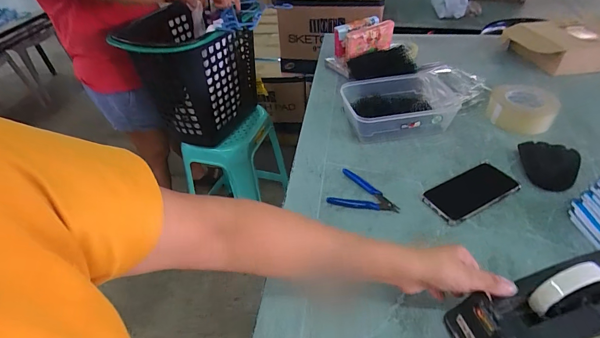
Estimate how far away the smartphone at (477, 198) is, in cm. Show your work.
Edges: (434, 211), (507, 175)
Real span parallel to the image plane ≈ 14.5 cm
Span in pixels = √((507 - 434)² + (211 - 175)²) = 81 px
Focal length ≈ 330 px
Depth = focal length · real span / span in pixels = 330 · 14.5 / 81 = 59.1 cm
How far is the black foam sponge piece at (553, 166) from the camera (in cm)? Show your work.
Edges: (520, 161), (581, 161)
Real span parallel to the image plane ≈ 11.4 cm
Span in pixels = 581 - 520 = 61 px
Depth = focal length · real span / span in pixels = 330 · 11.4 / 61 = 61.7 cm
